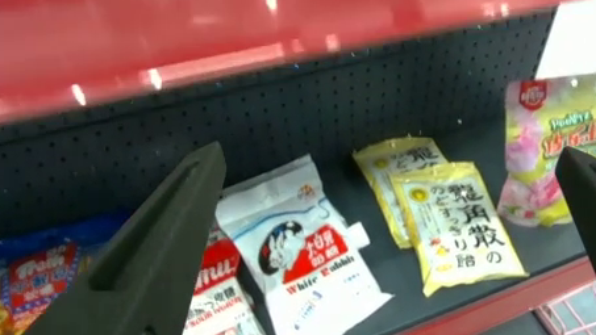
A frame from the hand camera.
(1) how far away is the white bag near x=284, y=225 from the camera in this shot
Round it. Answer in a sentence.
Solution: The white bag near x=284, y=225 is at a depth of 0.54m.
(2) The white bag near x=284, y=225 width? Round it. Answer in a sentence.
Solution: To fit around the white bag near x=284, y=225, the fingers should spread 0.12m.
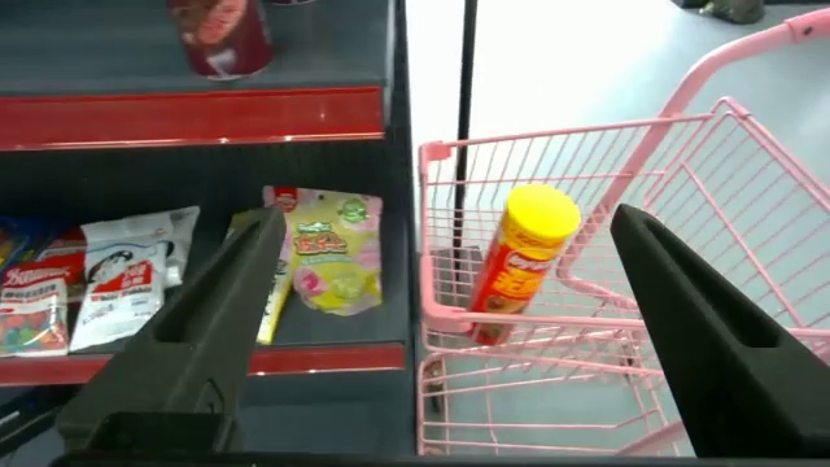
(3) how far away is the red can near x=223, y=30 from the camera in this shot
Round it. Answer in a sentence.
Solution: The red can near x=223, y=30 is at a depth of 0.32m.
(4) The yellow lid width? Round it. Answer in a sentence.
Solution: To fit around the yellow lid, the fingers should spread 0.07m.
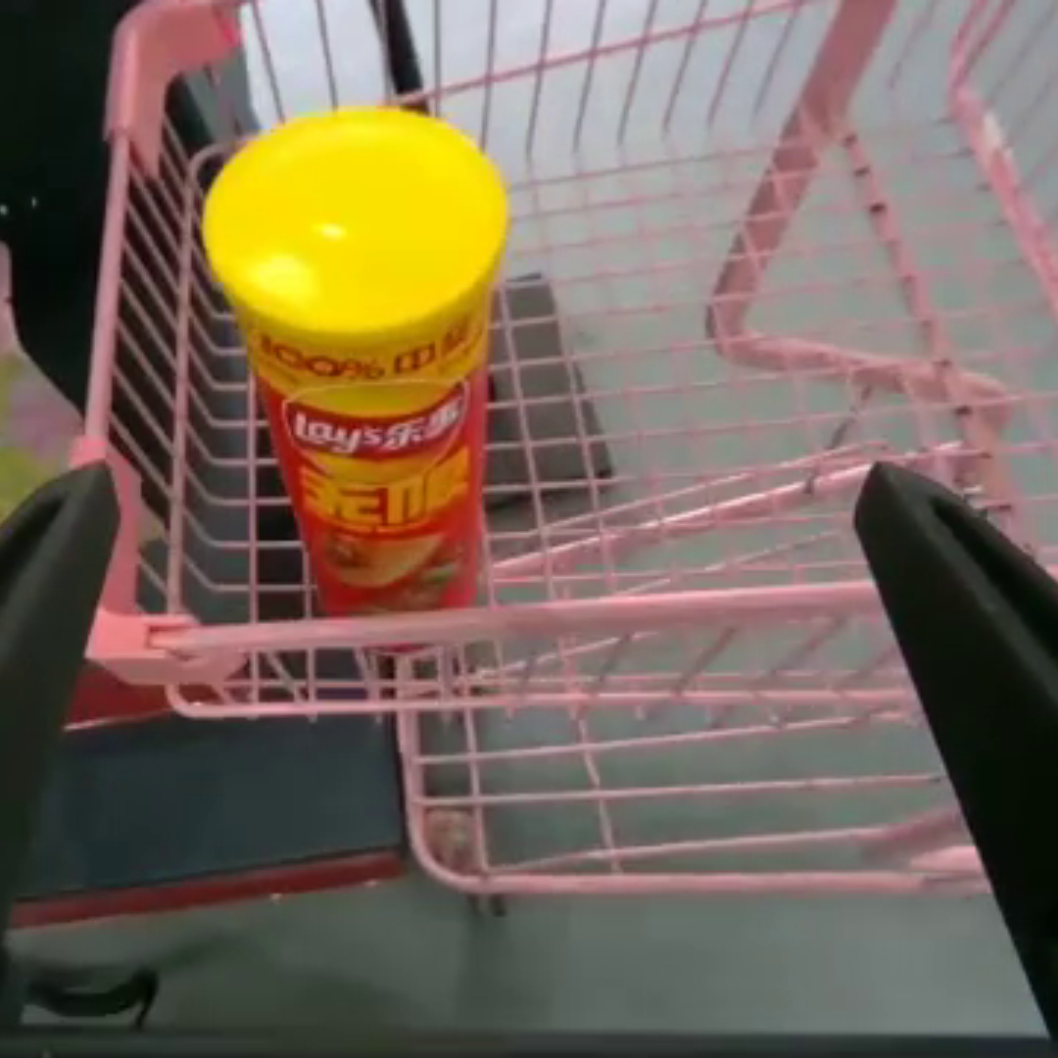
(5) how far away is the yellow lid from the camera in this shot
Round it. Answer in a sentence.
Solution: The yellow lid is at a depth of 0.23m.
